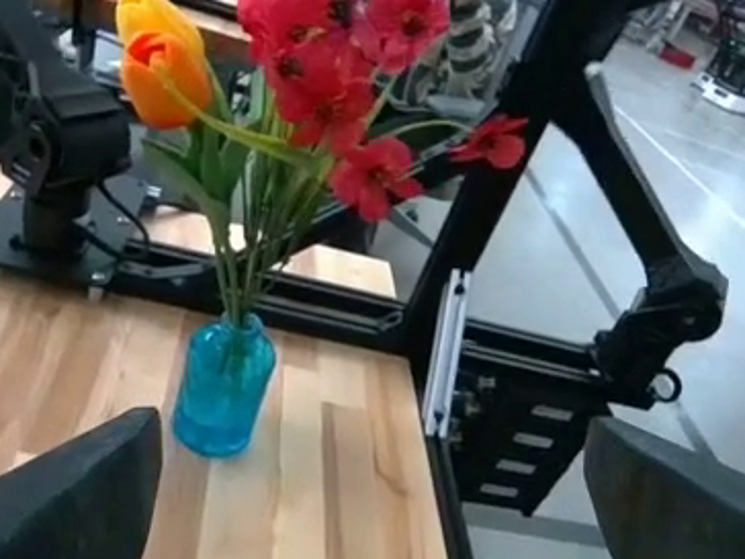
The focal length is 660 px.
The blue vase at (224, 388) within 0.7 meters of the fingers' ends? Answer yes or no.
Yes
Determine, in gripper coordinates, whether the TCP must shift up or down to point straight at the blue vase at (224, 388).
Down
